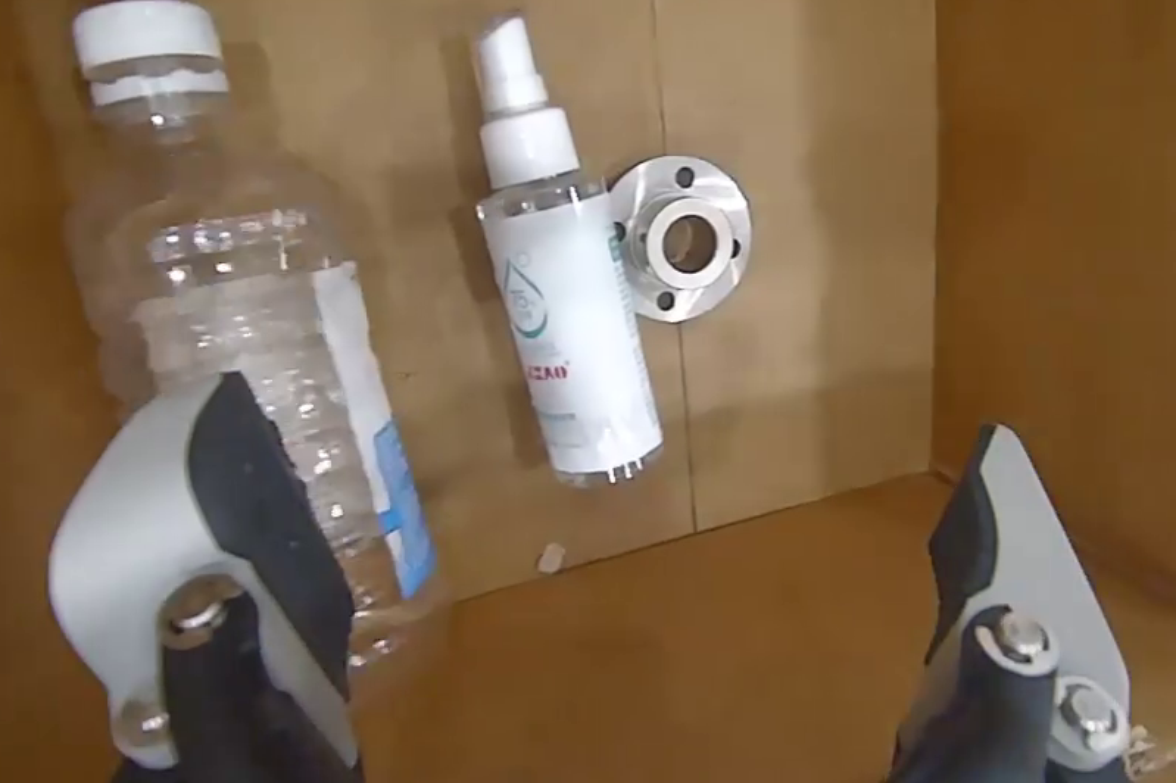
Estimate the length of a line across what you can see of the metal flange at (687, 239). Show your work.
Real size ≈ 5.4 cm
Opposite edges: (670, 157), (703, 314)
Size in the image = √((703 − 670)² + (314 − 157)²) = 160 px
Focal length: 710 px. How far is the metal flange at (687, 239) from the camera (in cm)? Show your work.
Distance from the camera = focal length × real size / size in the image = 710 × 5.4 / 160 = 24.0 cm
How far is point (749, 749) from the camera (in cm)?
18.2
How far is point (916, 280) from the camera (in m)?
0.28
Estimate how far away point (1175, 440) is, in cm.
20.0
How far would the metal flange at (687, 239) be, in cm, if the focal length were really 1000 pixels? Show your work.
Distance from the camera = focal length × real size / size in the image = 1000 × 5.4 / 160 = 33.8 cm
